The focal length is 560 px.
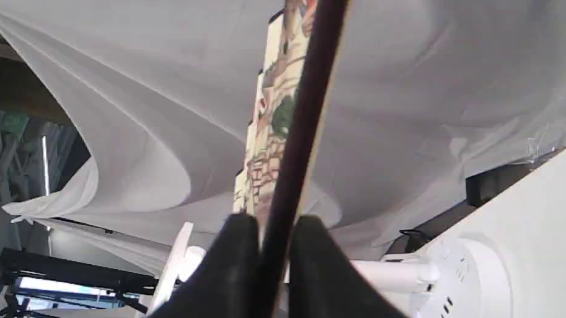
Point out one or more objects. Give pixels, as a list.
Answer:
- fan (304, 103)

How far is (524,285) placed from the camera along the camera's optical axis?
541 millimetres

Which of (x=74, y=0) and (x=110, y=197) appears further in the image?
(x=110, y=197)

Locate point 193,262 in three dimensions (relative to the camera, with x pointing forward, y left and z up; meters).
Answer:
(0.518, 0.083, -0.096)

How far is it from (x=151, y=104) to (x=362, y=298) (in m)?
1.951

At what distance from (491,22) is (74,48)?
1.253 m

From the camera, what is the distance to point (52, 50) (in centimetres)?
175.0

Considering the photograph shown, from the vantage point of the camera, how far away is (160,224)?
2.637m

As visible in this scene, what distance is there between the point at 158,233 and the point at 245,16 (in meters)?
1.507

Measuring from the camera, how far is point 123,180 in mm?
2340

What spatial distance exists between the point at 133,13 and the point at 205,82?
13.46 inches

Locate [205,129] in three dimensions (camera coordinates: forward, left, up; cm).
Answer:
(203.2, 28.7, 11.0)

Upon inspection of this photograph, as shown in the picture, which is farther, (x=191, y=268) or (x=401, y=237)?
(x=401, y=237)

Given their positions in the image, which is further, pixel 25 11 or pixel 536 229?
pixel 25 11

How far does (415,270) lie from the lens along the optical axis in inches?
24.89

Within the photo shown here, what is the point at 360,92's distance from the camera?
5.516 ft

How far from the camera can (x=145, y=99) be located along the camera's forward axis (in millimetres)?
1943

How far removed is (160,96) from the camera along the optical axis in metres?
1.931
